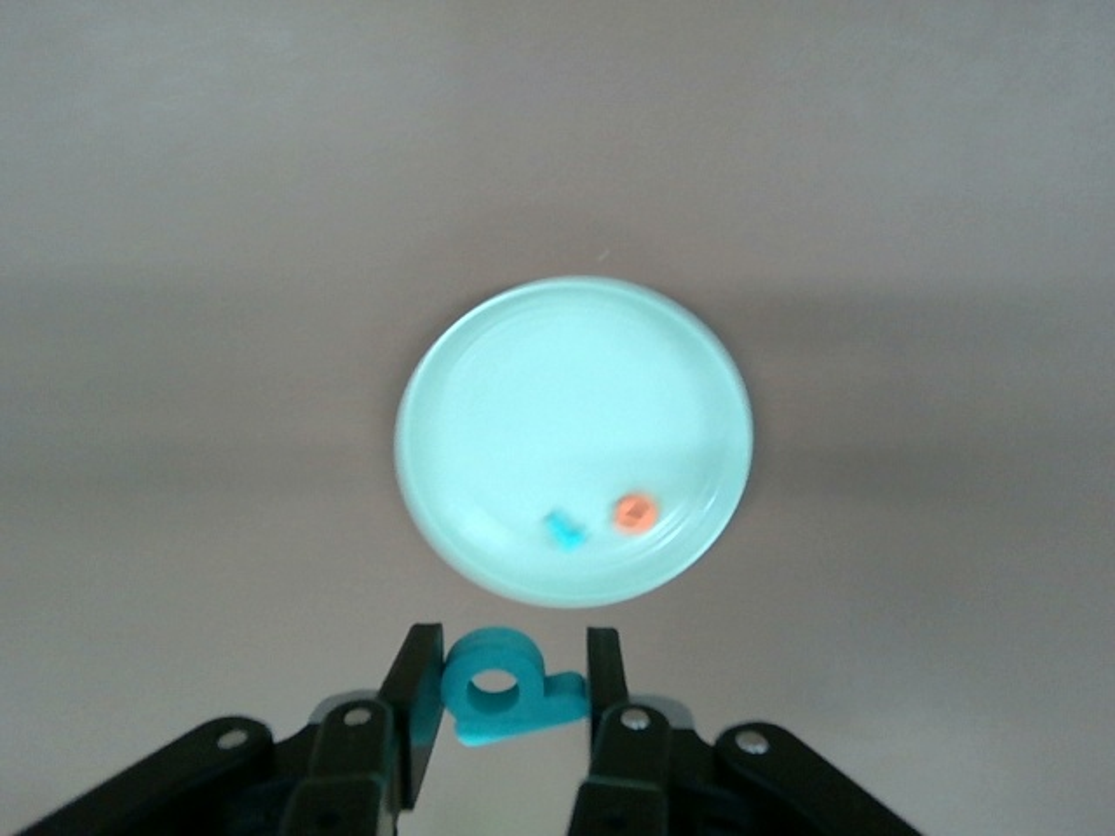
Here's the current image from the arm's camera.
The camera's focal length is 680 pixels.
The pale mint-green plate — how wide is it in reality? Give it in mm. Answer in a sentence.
Edge to edge, the pale mint-green plate spans 199 mm.
